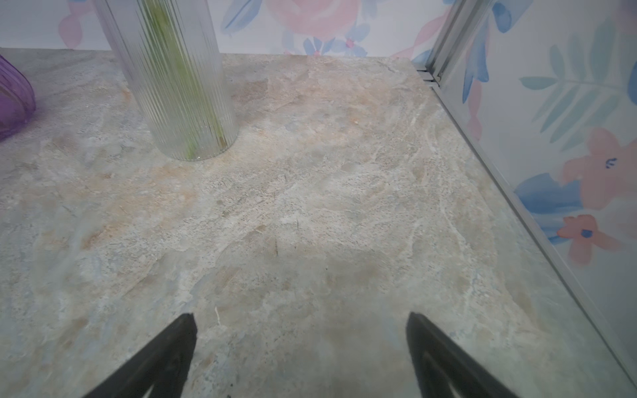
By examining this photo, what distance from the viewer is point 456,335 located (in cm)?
15.9

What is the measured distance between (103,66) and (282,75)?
9.64 inches

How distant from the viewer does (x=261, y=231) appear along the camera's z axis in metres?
0.19

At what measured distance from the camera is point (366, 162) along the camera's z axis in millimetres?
245

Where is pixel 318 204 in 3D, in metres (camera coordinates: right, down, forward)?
(0.016, 0.005, 0.211)

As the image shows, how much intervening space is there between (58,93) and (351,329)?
405mm

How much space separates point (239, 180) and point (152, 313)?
0.12m

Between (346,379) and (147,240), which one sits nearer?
(346,379)

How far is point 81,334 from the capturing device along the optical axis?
14.5 cm

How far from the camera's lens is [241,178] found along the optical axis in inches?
8.73

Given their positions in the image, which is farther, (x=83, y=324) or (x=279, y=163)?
(x=279, y=163)

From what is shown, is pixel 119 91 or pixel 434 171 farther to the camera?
pixel 119 91

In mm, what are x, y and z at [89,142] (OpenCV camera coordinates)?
(-222, -56, 234)

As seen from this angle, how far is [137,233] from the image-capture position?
0.604 ft

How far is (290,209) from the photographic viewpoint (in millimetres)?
206

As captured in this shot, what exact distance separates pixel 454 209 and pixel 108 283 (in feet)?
0.98

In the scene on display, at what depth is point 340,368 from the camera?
0.473 feet
